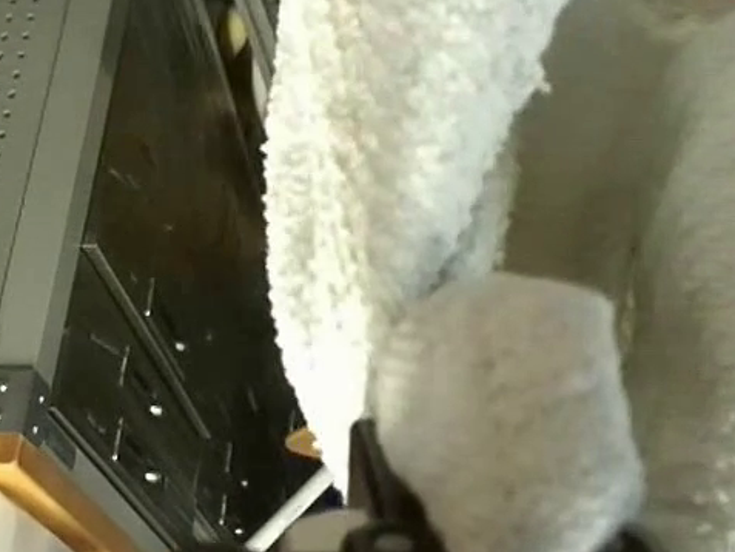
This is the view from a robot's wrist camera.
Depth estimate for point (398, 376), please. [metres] 0.145 metres.
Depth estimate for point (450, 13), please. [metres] 0.137 metres.
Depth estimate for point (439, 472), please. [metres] 0.137 metres.
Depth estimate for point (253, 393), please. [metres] 2.055 metres.
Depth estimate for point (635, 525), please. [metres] 0.138 metres.
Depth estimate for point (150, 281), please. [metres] 1.432 metres.
